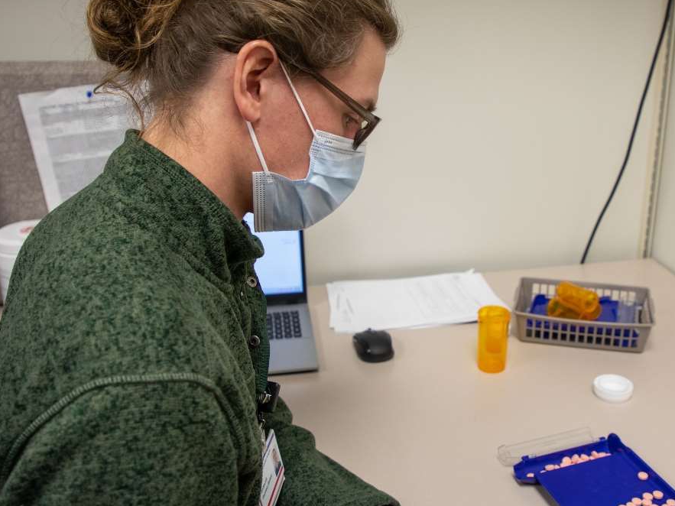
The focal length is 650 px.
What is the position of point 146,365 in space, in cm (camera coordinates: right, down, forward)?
(-14, 8, 50)

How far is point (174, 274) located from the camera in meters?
0.59

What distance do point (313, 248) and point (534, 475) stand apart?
0.82m

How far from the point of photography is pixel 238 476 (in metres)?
0.63

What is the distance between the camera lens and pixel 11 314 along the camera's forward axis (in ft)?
1.98

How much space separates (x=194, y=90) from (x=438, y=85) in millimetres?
854

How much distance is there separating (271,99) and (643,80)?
1.14m

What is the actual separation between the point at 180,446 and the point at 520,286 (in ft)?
3.16

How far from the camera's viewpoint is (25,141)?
4.53 ft

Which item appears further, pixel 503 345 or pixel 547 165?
pixel 547 165

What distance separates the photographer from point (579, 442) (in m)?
0.92

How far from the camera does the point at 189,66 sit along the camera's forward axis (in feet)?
2.26

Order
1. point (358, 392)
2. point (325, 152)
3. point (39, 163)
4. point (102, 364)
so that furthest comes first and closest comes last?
point (39, 163)
point (358, 392)
point (325, 152)
point (102, 364)

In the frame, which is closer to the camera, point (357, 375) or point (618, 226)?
point (357, 375)

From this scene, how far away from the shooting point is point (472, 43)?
1.41 metres

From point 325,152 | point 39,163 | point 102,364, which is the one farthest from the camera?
point 39,163

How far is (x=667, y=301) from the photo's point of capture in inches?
53.0

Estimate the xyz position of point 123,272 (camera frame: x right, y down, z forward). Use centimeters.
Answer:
(-17, 2, 55)

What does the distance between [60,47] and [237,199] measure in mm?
821

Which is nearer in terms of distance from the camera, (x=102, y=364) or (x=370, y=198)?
(x=102, y=364)

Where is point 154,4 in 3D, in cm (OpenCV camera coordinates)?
(-19, -26, 71)

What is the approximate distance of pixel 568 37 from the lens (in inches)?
56.2

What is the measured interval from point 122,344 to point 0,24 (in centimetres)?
108
